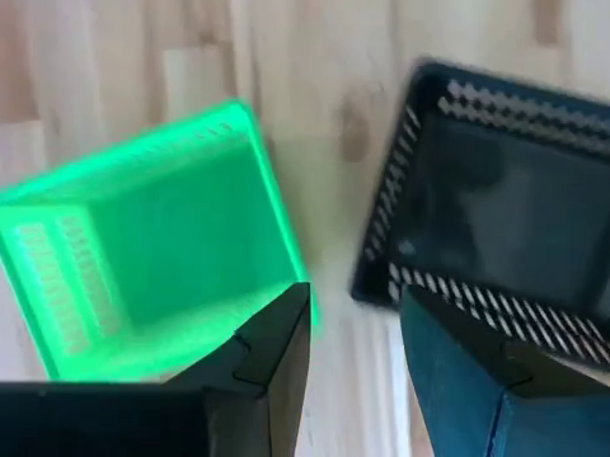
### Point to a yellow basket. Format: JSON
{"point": null}

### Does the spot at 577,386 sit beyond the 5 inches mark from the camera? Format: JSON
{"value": false}

